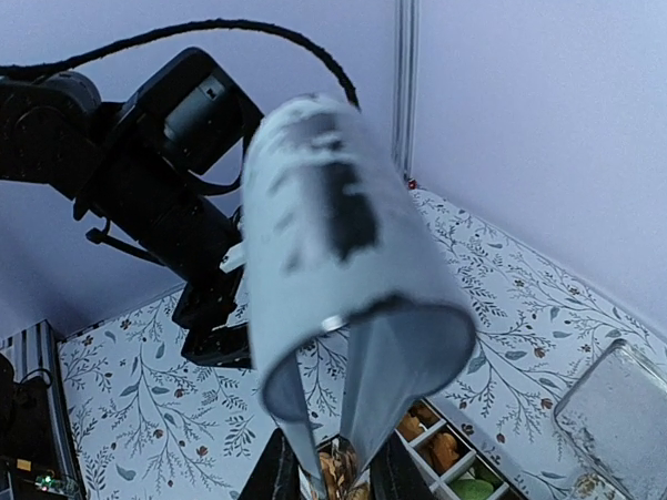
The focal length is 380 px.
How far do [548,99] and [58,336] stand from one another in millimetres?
851

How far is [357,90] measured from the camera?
0.626 metres

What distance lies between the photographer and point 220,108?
0.210 meters

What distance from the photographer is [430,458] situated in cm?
30.7

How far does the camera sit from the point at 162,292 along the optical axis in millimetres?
585

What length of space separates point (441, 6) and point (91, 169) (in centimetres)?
60.3

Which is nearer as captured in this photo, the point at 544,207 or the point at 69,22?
the point at 69,22

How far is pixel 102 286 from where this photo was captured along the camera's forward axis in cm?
51.7

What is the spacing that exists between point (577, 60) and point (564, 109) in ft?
0.250

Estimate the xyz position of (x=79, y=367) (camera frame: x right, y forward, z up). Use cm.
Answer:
(-33.8, 40.9, -15.7)

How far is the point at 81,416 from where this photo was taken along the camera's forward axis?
35.4 centimetres

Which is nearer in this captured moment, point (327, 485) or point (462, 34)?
point (327, 485)

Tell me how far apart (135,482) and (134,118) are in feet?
1.129

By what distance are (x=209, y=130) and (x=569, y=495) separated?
1.457ft

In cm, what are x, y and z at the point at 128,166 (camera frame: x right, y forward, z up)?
(-12.8, 20.8, 5.2)

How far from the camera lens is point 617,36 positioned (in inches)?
13.23

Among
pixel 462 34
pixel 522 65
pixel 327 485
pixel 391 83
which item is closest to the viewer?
pixel 327 485

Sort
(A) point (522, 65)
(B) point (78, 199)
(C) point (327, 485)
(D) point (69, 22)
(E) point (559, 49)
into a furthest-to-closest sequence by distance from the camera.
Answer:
(A) point (522, 65)
(E) point (559, 49)
(D) point (69, 22)
(B) point (78, 199)
(C) point (327, 485)

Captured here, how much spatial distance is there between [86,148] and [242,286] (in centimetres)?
13.2

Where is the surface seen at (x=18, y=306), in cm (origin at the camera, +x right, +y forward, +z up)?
(-48.5, 43.8, -8.8)

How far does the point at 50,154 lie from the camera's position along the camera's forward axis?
0.165 m

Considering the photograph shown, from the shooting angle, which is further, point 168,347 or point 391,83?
point 391,83

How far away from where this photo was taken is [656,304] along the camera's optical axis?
419mm
